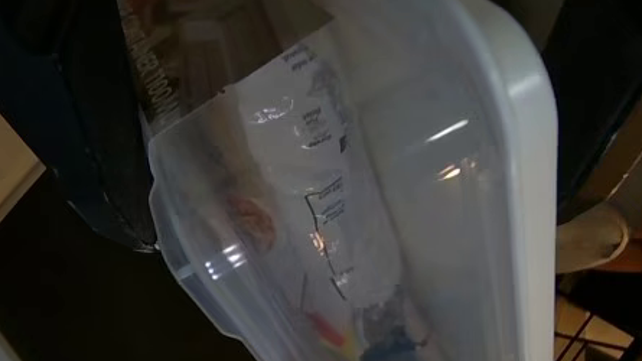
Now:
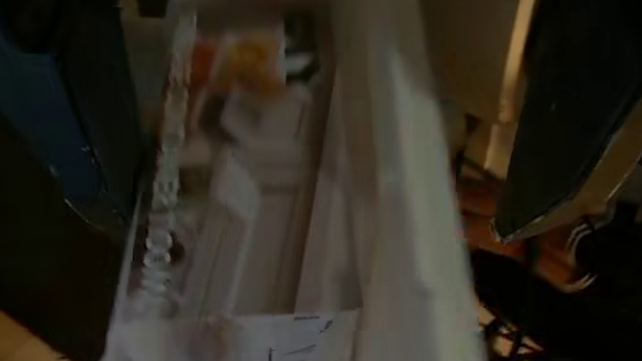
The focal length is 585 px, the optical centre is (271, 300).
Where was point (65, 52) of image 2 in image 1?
on the gripper
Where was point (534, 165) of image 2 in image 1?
on the gripper
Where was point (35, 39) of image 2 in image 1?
on the gripper
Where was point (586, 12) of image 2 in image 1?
on the gripper
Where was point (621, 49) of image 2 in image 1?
on the gripper
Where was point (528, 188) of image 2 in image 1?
on the gripper
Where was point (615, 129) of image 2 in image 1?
on the gripper
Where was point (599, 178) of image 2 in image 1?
on the gripper
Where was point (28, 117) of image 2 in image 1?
on the gripper
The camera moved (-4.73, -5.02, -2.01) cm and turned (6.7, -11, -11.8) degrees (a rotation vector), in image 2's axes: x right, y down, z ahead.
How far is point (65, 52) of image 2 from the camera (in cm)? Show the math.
Match in image 1: it moves with the camera, so can't triangulate
Depth by eye ≈ 6.5 cm
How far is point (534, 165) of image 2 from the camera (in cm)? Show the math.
Match in image 1: it moves with the camera, so can't triangulate
Depth by eye ≈ 8.9 cm
